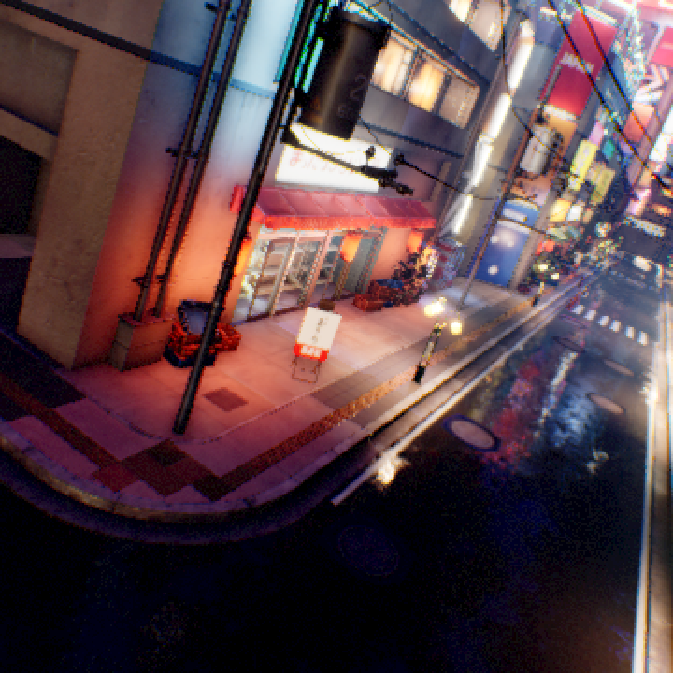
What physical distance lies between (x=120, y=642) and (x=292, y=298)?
41.3 feet

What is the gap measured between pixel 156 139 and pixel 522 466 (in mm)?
10599

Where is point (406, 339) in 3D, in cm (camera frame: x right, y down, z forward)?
(225, -2, 1889)

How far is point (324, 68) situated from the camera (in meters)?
7.77

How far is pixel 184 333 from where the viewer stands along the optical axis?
40.6ft

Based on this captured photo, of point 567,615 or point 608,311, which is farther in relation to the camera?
point 608,311

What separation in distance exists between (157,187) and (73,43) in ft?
9.04

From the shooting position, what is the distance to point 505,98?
79.1 ft

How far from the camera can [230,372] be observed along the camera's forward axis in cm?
1317

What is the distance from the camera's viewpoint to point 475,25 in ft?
69.5

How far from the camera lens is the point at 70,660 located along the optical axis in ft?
22.5

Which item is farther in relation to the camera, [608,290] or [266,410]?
[608,290]

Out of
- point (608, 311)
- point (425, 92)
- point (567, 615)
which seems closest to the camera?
point (567, 615)

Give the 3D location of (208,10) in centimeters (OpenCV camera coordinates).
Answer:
(-216, -555, 968)

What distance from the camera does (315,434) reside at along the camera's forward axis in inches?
473

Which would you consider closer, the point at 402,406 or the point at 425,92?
the point at 402,406

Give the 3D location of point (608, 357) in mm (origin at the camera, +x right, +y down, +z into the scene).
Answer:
(12102, 826, 26171)

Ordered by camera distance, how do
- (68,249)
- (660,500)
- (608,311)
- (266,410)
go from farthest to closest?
(608,311)
(660,500)
(266,410)
(68,249)

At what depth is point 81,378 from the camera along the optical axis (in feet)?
36.6

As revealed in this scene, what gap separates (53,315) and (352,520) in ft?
21.5

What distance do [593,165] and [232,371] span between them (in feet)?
123

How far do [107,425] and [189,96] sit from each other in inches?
227

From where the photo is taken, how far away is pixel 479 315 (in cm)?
2467
